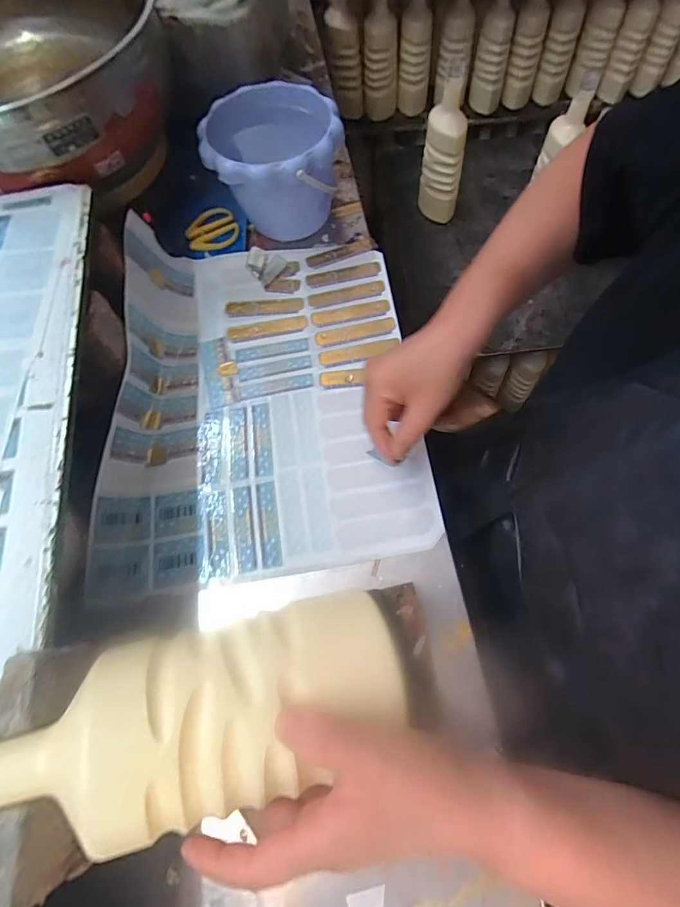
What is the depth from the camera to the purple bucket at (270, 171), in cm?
51.9
